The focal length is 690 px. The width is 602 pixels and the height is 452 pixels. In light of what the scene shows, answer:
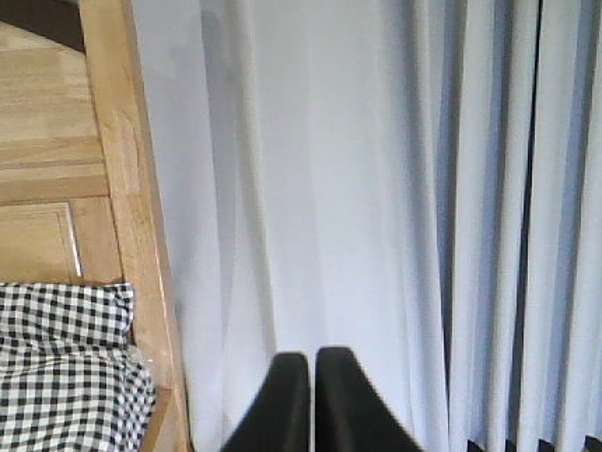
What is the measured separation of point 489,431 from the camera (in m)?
1.507

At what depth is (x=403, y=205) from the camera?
126.9 cm

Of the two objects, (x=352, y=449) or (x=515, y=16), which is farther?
(x=515, y=16)

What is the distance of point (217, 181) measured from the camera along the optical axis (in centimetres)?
124.1

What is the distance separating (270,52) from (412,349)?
0.627 metres

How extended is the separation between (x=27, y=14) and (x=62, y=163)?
0.706 feet

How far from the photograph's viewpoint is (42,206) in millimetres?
1079

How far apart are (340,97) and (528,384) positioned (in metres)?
0.738

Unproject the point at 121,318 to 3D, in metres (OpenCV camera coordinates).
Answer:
(-0.282, 0.146, 1.099)

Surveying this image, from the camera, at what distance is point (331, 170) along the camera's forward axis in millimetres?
1198

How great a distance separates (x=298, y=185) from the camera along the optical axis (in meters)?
1.203

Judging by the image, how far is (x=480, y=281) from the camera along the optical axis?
1380mm

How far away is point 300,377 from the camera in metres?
0.088

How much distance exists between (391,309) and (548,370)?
0.417m

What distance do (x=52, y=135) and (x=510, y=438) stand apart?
3.734ft

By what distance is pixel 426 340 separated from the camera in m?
1.365

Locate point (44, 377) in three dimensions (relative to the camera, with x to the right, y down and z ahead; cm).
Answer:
(-34.5, 20.4, 94.5)

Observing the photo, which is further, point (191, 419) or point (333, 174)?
point (191, 419)

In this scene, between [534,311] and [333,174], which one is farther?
[534,311]

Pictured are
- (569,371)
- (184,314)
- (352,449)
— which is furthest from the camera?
(569,371)

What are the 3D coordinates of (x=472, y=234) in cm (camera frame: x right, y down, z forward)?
(32.7, 1.6, 131.9)

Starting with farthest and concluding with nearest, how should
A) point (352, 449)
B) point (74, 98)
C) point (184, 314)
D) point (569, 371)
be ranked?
point (569, 371) → point (184, 314) → point (74, 98) → point (352, 449)

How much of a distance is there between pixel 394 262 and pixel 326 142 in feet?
0.861
